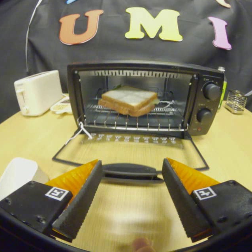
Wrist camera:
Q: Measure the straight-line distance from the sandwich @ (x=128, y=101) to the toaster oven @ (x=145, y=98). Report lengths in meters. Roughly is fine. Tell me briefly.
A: A string stretched from the sandwich @ (x=128, y=101) to the toaster oven @ (x=145, y=98) would measure 0.04 m.
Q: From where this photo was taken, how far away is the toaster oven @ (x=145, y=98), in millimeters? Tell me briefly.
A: The camera is separated from the toaster oven @ (x=145, y=98) by 277 mm.
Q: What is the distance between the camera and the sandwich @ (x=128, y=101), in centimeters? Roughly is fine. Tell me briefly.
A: In camera coordinates, the sandwich @ (x=128, y=101) has a depth of 27 cm.
